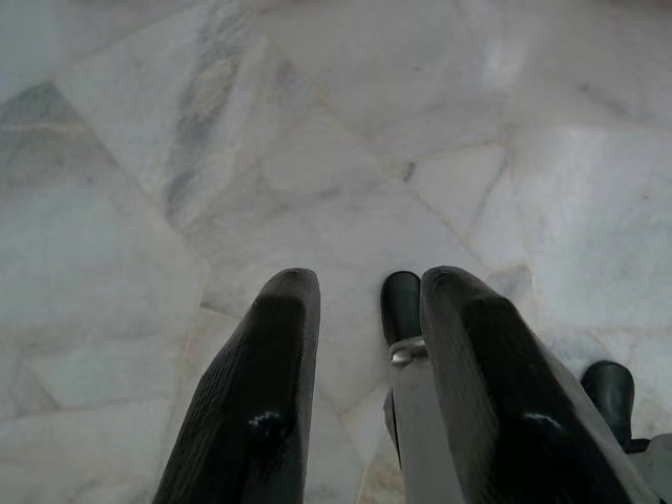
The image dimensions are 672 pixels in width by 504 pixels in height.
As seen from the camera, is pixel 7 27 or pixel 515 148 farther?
pixel 7 27

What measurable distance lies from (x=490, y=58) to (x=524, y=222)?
27.2 centimetres

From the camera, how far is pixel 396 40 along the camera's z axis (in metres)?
0.695

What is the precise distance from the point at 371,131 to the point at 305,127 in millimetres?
107

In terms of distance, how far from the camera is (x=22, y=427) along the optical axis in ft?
2.283

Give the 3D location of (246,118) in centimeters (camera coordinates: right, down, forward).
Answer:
(-15.6, -22.3, 70.0)

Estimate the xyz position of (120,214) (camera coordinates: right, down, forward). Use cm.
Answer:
(-36.4, -6.5, 70.2)

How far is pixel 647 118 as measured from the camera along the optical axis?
64.9cm

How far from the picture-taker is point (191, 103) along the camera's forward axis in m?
0.708

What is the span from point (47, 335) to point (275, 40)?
615 mm

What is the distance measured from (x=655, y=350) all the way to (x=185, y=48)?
875 mm

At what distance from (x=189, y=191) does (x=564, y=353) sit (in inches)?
24.90

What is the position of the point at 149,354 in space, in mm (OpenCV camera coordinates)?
(-308, 161, 687)

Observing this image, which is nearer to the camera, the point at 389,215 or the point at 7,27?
the point at 389,215

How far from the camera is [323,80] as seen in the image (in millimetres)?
697

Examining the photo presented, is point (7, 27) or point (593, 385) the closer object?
point (593, 385)

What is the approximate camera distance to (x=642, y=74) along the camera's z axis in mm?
659

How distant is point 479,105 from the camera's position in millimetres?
677

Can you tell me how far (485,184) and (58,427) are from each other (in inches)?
30.95

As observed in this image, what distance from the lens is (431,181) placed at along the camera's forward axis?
2.194 feet

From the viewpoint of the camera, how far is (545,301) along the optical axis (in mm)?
638
